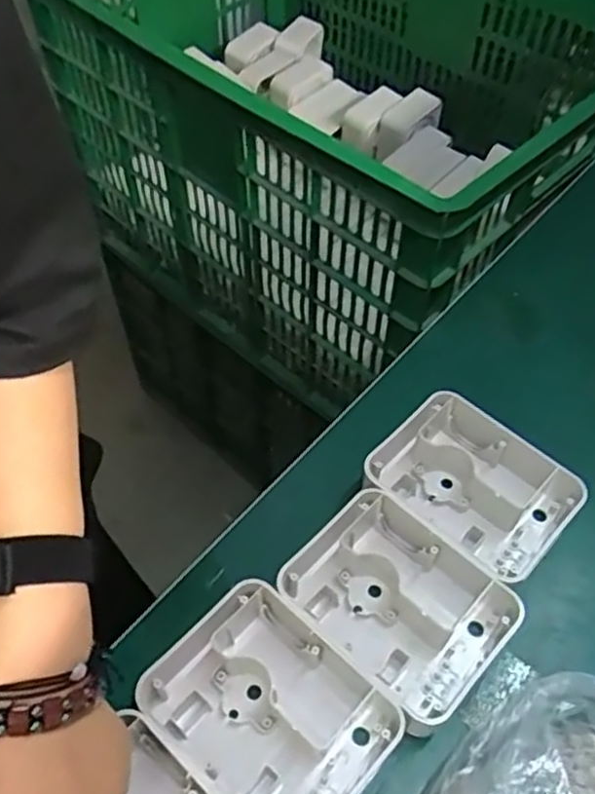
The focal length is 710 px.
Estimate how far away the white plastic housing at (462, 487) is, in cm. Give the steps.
Opposite edges: (395, 430), (553, 544)
Actual size ≈ 13.5 cm
Size in the image = √((553 - 395)² + (544 - 430)²) = 195 px
Depth = focal length · actual size / size in the image = 710 · 13.5 / 195 = 49.2 cm
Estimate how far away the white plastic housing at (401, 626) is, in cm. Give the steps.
Opposite edges: (325, 525), (478, 679)
Actual size ≈ 13.6 cm
Size in the image = √((478 - 325)² + (679 - 525)²) = 217 px
Depth = focal length · actual size / size in the image = 710 · 13.6 / 217 = 44.5 cm
